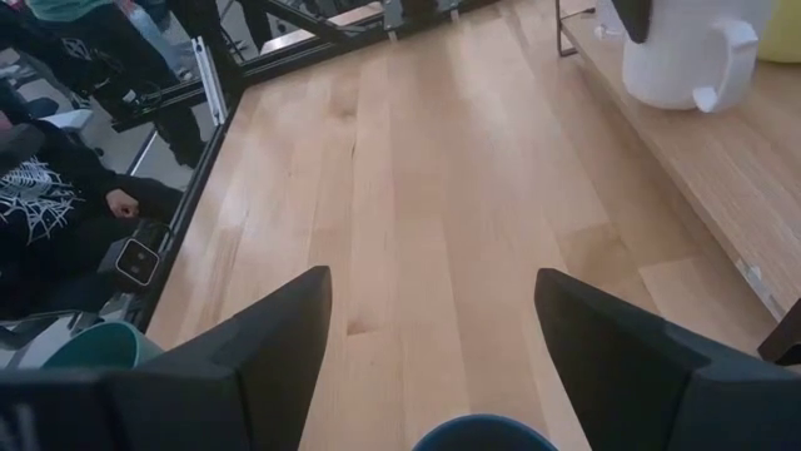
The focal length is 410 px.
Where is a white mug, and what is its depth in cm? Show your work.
Position in the image: (688, 69)
Endpoints: (625, 56), (756, 56)
Apparent size = 756 - 625 = 131 px
Physical size ~ 9.0 cm
Distance from the camera = focal length * physical size / apparent size = 410 * 9.0 / 131 = 28.2 cm
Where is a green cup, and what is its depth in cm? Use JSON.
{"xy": [109, 346], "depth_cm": 27.1}
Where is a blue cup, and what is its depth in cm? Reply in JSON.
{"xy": [473, 432], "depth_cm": 18.0}
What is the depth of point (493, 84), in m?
0.510
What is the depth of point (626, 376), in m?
0.072
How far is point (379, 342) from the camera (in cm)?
33.1
